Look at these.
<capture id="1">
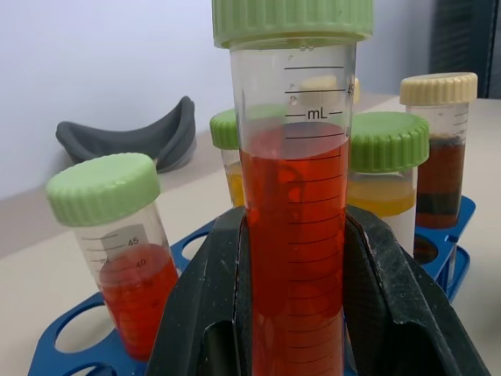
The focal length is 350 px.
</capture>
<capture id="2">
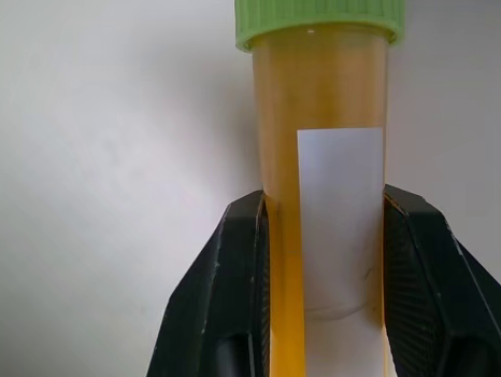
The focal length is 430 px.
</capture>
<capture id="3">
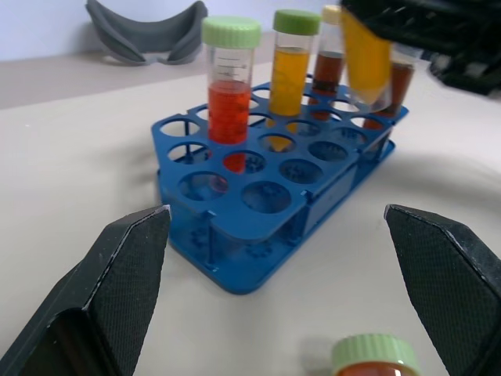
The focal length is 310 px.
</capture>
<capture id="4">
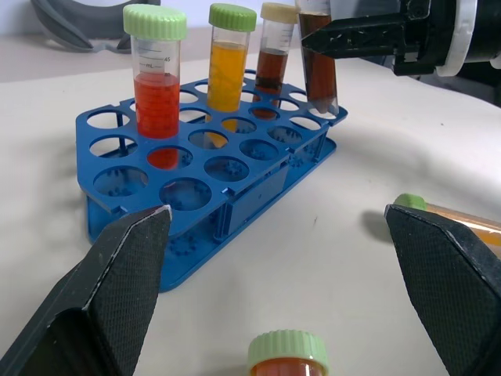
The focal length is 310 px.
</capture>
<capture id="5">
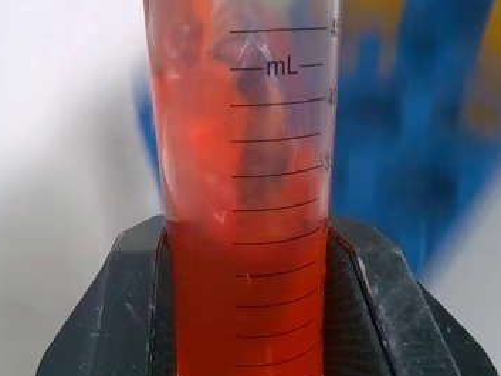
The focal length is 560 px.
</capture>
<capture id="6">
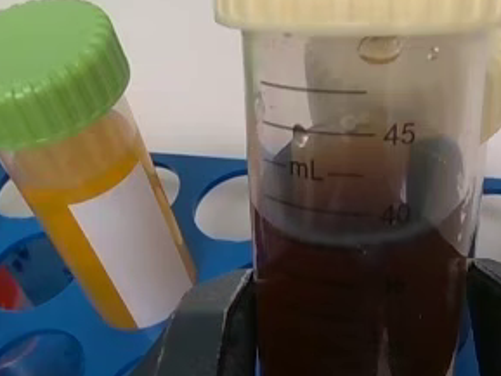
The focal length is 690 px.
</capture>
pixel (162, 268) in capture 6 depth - 165 mm
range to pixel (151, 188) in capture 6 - 157 mm
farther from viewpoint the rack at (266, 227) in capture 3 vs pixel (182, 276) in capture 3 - pixel (182, 276) in capture 3
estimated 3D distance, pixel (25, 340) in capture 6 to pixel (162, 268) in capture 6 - 45 mm
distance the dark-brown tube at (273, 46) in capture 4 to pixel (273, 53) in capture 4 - 6 mm
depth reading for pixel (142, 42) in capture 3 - 509 mm
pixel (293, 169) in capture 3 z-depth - 205 mm
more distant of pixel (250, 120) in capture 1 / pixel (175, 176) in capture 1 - pixel (175, 176) in capture 1
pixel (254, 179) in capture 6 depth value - 82 mm
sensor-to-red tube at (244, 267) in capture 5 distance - 79 mm
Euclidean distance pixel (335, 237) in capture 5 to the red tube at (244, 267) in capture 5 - 15 mm
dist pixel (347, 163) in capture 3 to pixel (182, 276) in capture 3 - 127 mm
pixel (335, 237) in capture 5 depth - 85 mm
